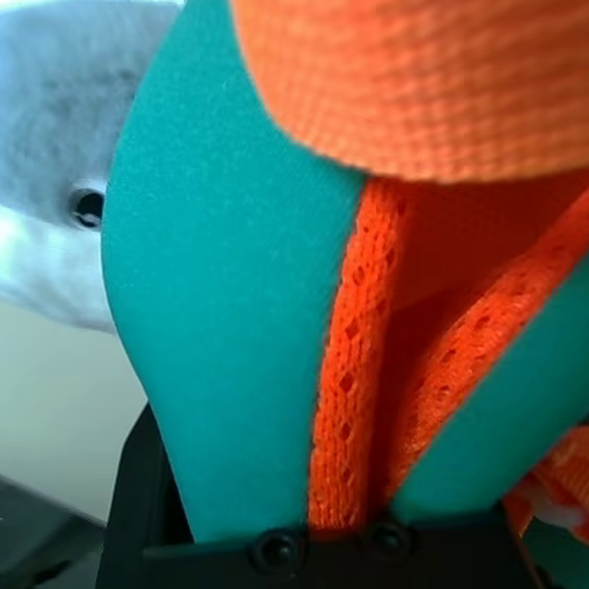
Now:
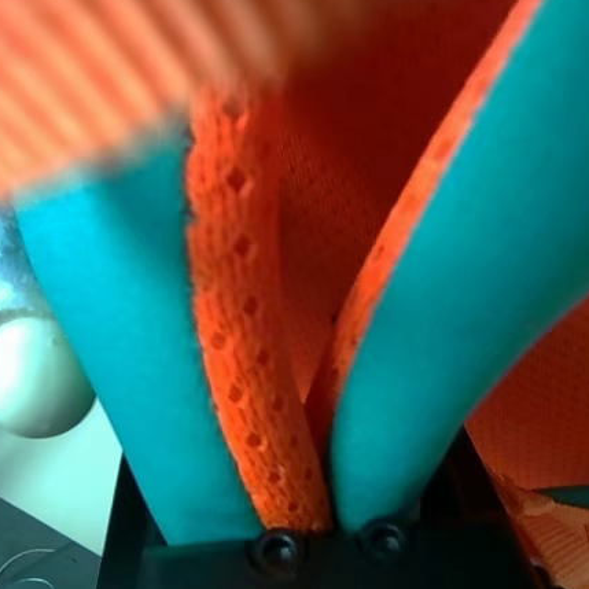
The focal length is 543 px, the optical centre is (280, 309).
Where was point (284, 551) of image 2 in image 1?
on the gripper
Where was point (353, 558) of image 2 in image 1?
on the gripper
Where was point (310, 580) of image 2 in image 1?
on the gripper
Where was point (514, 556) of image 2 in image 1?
on the gripper
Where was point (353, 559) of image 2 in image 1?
on the gripper
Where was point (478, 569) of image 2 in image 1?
on the gripper
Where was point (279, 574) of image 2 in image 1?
on the gripper
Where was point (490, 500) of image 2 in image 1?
on the gripper
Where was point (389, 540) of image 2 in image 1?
on the gripper
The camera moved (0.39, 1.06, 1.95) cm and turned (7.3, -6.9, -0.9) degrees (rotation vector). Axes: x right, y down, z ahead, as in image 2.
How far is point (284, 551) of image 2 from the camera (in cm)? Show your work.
Same point in image 1: it moves with the camera, so can't triangulate
Estimated depth ≈ 6.8 cm
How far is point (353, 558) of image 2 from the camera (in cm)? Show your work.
Same point in image 1: it moves with the camera, so can't triangulate
Estimated depth ≈ 6.6 cm
